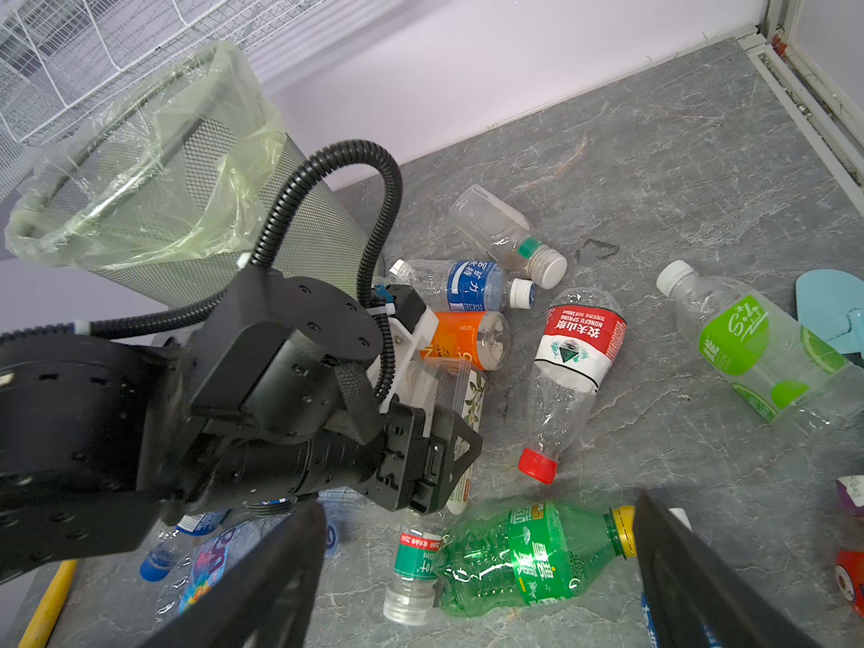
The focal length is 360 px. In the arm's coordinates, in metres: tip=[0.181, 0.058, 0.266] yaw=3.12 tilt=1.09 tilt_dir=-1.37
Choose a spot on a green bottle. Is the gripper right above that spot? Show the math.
Green bottle: pixel (529, 557)
Where the gripper would land: (590, 547)
Gap right in the picture: about -0.042 m
Gap up in the picture: about -0.005 m
Picture right, in the arm's axes = (cos(yaw), sin(yaw)) = (cos(3.12), sin(3.12)) = (-1.000, 0.022)
Picture up, in the arm's axes = (-sin(yaw), cos(yaw)) = (-0.022, -1.000)
Move = gap right * picture right + gap up * picture up = -0.042 * (-1.000, 0.022) + (-0.005) * (-0.022, -1.000) = (0.042, 0.004) m
Target = tip + move = (0.181, 0.058) + (0.042, 0.004) = (0.223, 0.062) m
Distance to move = sqrt(0.042^2 + 0.004^2) = 0.042 m
Lined up (within 0.02 m)? 0.042 >= 0.02, so no
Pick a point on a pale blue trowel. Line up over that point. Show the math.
Pale blue trowel: pixel (846, 311)
Where the gripper would land: (590, 547)
Gap right in the picture: about 0.216 m
Gap up in the picture: about 0.143 m
Picture right, in the arm's axes = (cos(yaw), sin(yaw)) = (cos(3.12), sin(3.12)) = (-1.000, 0.022)
Picture up, in the arm's axes = (-sin(yaw), cos(yaw)) = (-0.022, -1.000)
Move = gap right * picture right + gap up * picture up = 0.216 * (-1.000, 0.022) + 0.143 * (-0.022, -1.000) = (-0.219, -0.138) m
Target = tip + move = (0.181, 0.058) + (-0.219, -0.138) = (-0.038, -0.080) m
Distance to move = sqrt((-0.219)^2 + (-0.138)^2) = 0.259 m
Lined up before the move (within 0.02 m)? 0.259 >= 0.02, so no
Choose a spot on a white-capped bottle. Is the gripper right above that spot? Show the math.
White-capped bottle: pixel (490, 221)
Where the gripper would land: (590, 547)
Gap right in the picture: about -0.062 m
Gap up in the picture: about 0.312 m
Picture right, in the arm's axes = (cos(yaw), sin(yaw)) = (cos(3.12), sin(3.12)) = (-1.000, 0.022)
Picture up, in the arm's axes = (-sin(yaw), cos(yaw)) = (-0.022, -1.000)
Move = gap right * picture right + gap up * picture up = -0.062 * (-1.000, 0.022) + 0.312 * (-0.022, -1.000) = (0.055, -0.313) m
Target = tip + move = (0.181, 0.058) + (0.055, -0.313) = (0.236, -0.255) m
Distance to move = sqrt(0.055^2 + (-0.313)^2) = 0.318 m
Lined up (within 0.02 m)? 0.318 >= 0.02, so no
